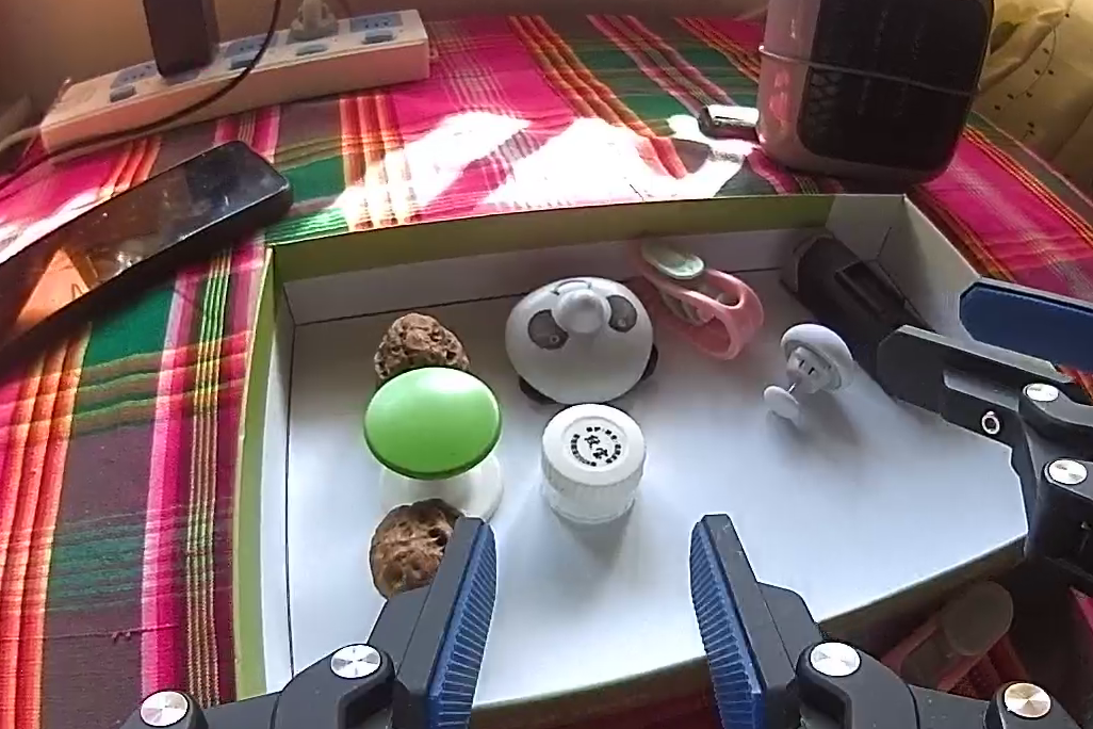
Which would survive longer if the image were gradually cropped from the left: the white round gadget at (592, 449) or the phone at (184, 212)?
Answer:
the white round gadget
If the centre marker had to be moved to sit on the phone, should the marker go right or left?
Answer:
left
